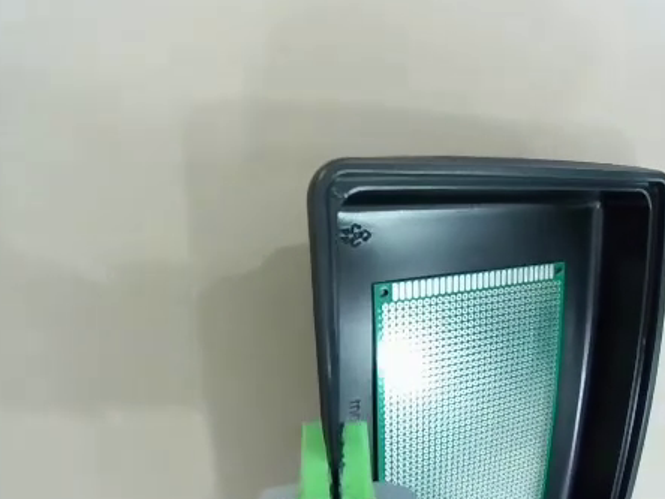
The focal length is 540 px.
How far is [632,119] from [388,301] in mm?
140

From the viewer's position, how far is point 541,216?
16.4cm

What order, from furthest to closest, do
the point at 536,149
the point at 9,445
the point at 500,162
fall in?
the point at 536,149 → the point at 9,445 → the point at 500,162

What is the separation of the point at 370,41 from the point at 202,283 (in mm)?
97

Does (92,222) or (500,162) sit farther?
(92,222)

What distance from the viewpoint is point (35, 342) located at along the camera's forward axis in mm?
155

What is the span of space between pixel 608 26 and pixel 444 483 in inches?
7.55

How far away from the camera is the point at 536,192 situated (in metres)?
0.16

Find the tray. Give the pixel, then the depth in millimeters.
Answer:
(325, 312), 120 millimeters

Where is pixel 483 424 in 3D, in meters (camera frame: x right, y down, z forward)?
(0.050, 0.058, 0.168)

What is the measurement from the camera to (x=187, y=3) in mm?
157

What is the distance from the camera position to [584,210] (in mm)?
169

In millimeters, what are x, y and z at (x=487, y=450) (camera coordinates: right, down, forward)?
(53, 68, 171)

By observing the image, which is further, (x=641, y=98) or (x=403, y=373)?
(x=641, y=98)

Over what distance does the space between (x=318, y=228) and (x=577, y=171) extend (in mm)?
76

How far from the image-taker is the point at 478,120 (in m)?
0.18

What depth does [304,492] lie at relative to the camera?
114mm

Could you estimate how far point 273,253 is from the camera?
0.17 metres
